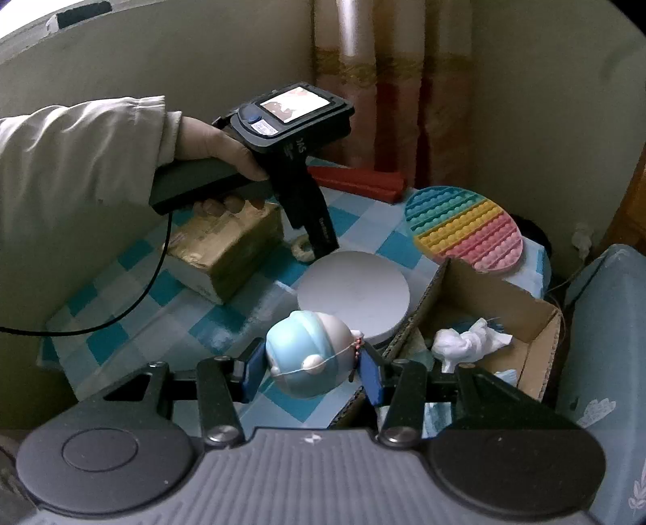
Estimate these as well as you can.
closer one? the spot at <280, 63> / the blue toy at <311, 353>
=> The closer one is the blue toy at <311, 353>.
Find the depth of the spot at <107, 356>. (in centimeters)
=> About 28.4 cm.
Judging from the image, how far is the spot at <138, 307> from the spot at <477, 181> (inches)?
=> Just about 44.7 in.
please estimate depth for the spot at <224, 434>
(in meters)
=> The depth is 0.061 m.
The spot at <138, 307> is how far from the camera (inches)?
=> Roughly 13.1 in.
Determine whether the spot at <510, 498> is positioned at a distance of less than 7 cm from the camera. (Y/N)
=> Y
